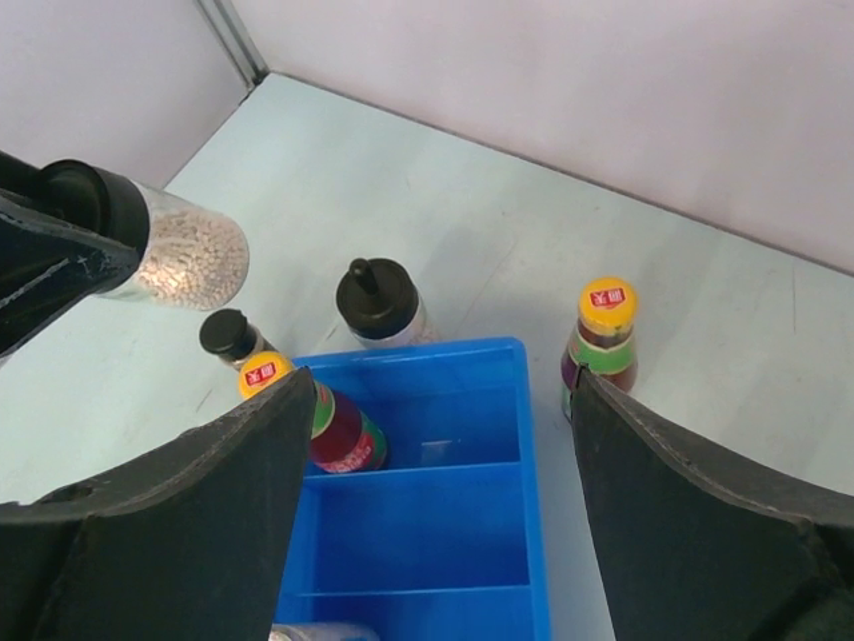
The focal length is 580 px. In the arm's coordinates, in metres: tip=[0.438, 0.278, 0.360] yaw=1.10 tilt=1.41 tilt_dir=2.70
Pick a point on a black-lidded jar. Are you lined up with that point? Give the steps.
Black-lidded jar: pixel (231, 339)
Going straight down, the gripper lands at: (529, 553)
Gap right in the picture ~ -0.218 m
Gap up in the picture ~ 0.153 m
Picture right, in the arm's axes = (cos(yaw), sin(yaw)) = (cos(1.10), sin(1.10)) = (0.454, 0.891)
Picture up, in the arm's axes = (-sin(yaw), cos(yaw)) = (-0.891, 0.454)
Move = gap right * picture right + gap up * picture up = -0.218 * (0.454, 0.891) + 0.153 * (-0.891, 0.454) = (-0.235, -0.125) m
Goal = tip + move = (0.438, 0.278) + (-0.235, -0.125) = (0.203, 0.153) m
Length of the move = sqrt((-0.235)**2 + (-0.125)**2) = 0.266 m
Lined up (within 0.02 m)? 0.266 >= 0.02, so no
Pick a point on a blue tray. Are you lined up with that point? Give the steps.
Blue tray: pixel (415, 548)
Going straight down, the gripper lands at: (529, 553)
Gap right in the picture ~ -0.090 m
Gap up in the picture ~ 0.007 m
Picture right, in the arm's axes = (cos(yaw), sin(yaw)) = (cos(1.10), sin(1.10)) = (0.454, 0.891)
Picture up, in the arm's axes = (-sin(yaw), cos(yaw)) = (-0.891, 0.454)
Move = gap right * picture right + gap up * picture up = -0.090 * (0.454, 0.891) + 0.007 * (-0.891, 0.454) = (-0.047, -0.077) m
Goal = tip + move = (0.438, 0.278) + (-0.047, -0.077) = (0.391, 0.201) m
Length of the move = sqrt((-0.047)**2 + (-0.077)**2) = 0.090 m
Lined up (within 0.02 m)? 0.090 >= 0.02, so no
